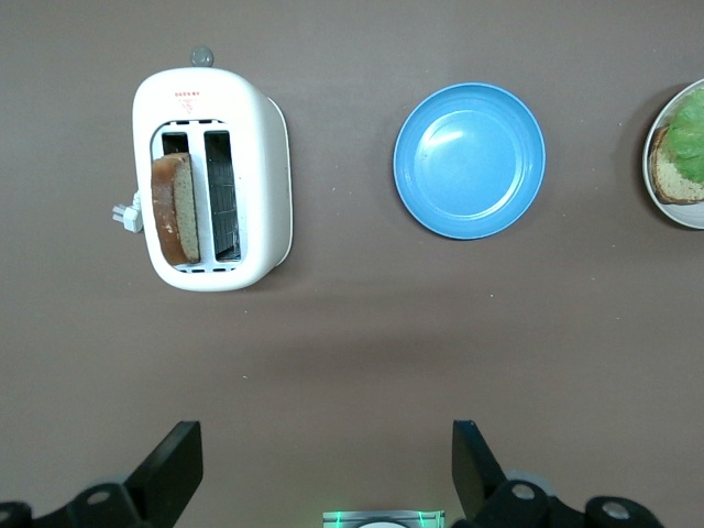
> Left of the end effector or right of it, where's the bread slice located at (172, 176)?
left
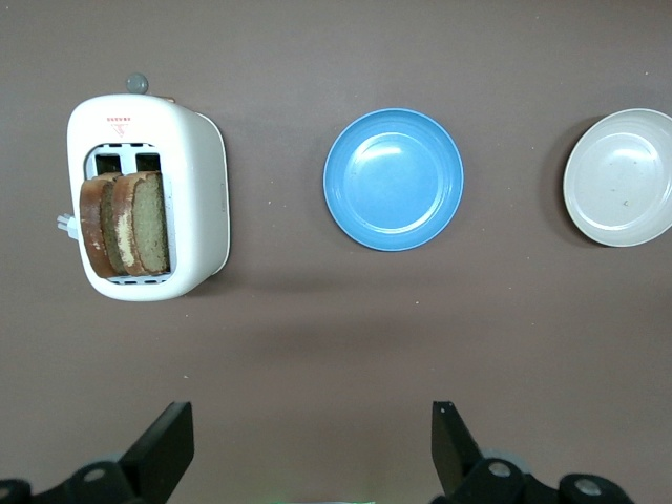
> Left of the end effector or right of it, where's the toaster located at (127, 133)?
left
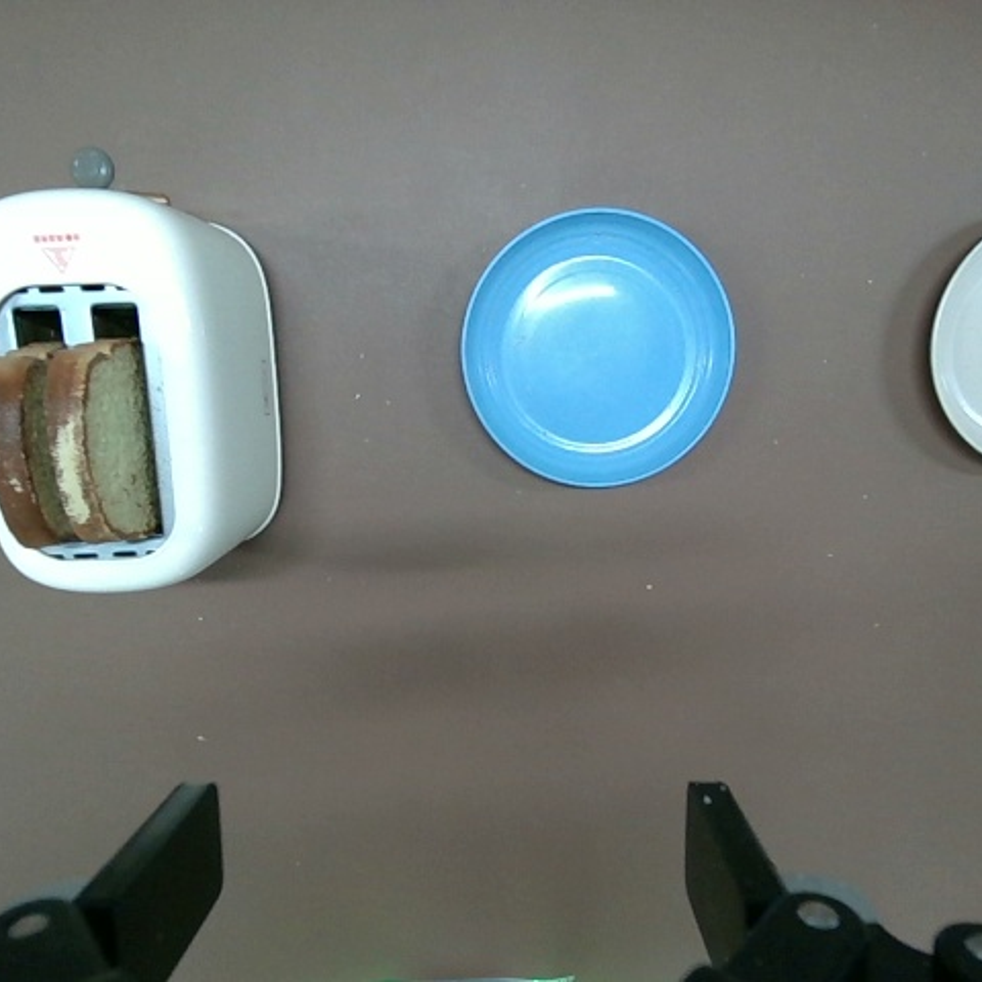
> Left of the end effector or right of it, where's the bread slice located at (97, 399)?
left
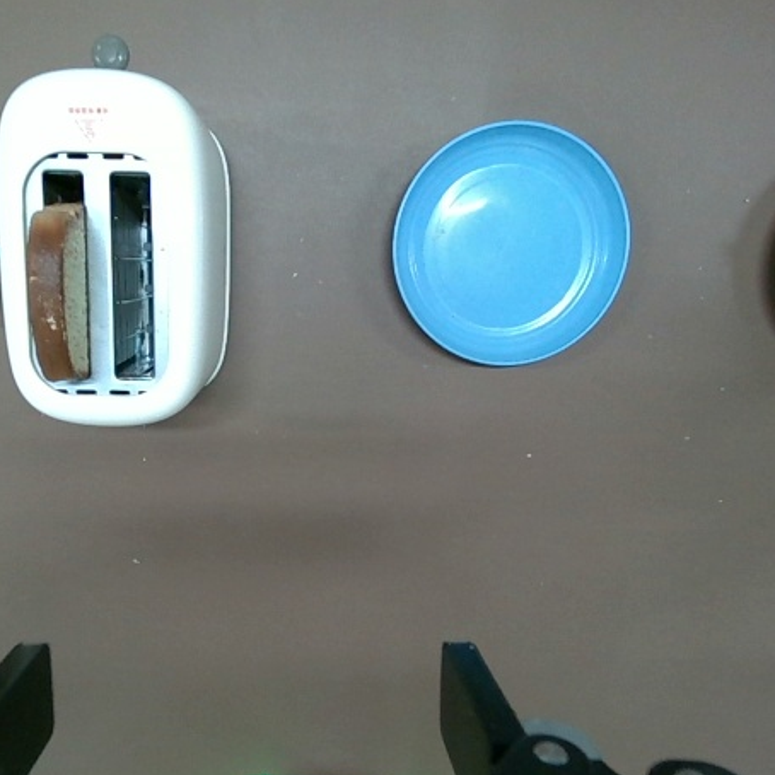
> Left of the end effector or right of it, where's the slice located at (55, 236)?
left
